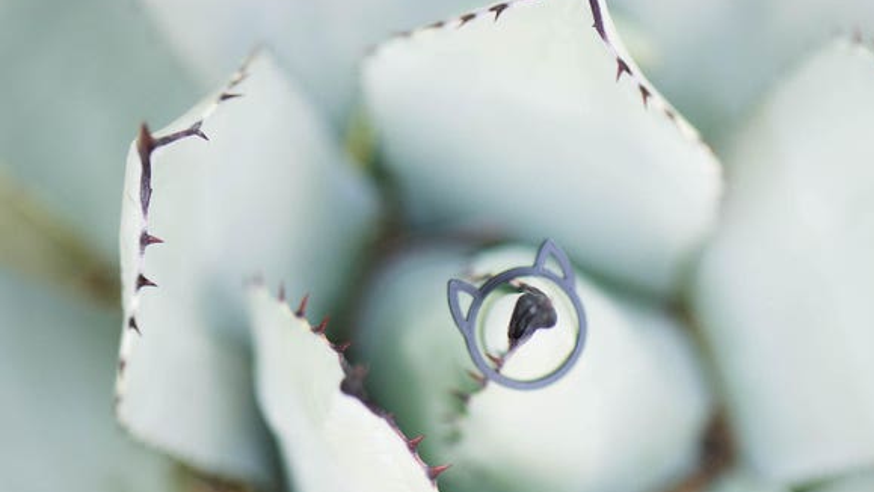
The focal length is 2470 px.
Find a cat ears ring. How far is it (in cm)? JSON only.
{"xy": [524, 317], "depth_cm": 36.9}
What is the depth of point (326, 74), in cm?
44.6
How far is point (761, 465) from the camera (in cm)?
44.2
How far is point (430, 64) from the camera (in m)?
0.41
